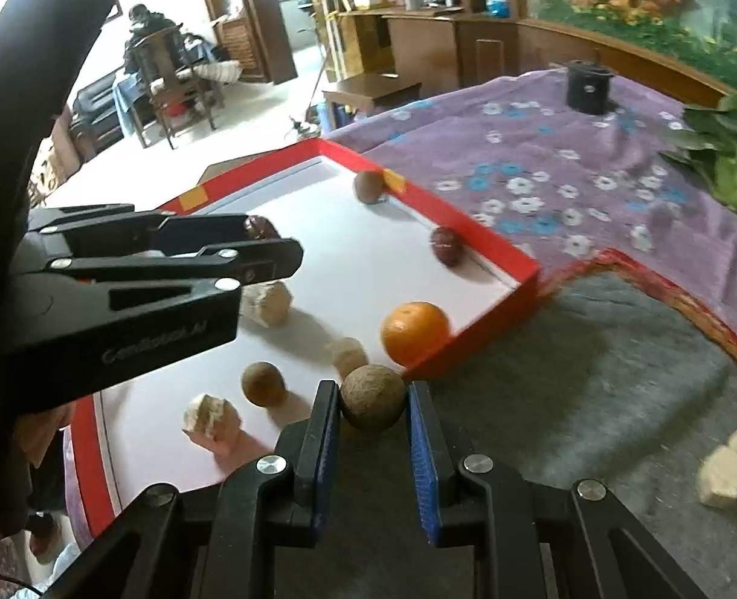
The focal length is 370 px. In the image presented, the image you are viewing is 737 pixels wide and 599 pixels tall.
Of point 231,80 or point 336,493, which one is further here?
point 231,80

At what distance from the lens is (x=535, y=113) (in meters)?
0.38

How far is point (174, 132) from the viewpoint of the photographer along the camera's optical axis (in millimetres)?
2794

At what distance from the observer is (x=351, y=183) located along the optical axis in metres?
0.31

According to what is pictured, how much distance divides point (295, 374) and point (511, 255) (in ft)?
0.44

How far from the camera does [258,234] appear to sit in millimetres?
181

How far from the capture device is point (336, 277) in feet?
0.77

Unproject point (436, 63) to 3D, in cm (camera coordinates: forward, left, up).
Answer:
(131.4, -28.5, 98.3)

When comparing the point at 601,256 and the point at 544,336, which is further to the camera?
the point at 601,256

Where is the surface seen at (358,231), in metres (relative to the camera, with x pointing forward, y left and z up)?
(0.263, 0.007, 0.049)

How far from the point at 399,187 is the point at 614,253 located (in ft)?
0.53

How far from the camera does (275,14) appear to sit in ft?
8.88

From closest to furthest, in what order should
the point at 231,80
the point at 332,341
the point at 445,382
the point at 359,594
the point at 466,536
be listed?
the point at 466,536 < the point at 359,594 < the point at 445,382 < the point at 332,341 < the point at 231,80

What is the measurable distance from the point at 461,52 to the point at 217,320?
1.52m

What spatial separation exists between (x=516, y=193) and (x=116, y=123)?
4.44 m

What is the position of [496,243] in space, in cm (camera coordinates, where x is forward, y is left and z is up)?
(20.4, -7.3, 3.2)

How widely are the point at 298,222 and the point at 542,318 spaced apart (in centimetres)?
18.8

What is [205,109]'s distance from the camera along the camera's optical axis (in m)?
2.69

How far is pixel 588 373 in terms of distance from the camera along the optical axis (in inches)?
6.55

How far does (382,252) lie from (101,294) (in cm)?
18.4

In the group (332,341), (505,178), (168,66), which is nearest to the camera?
(332,341)

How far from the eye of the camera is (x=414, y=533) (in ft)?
0.43

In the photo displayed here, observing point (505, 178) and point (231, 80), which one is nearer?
point (505, 178)
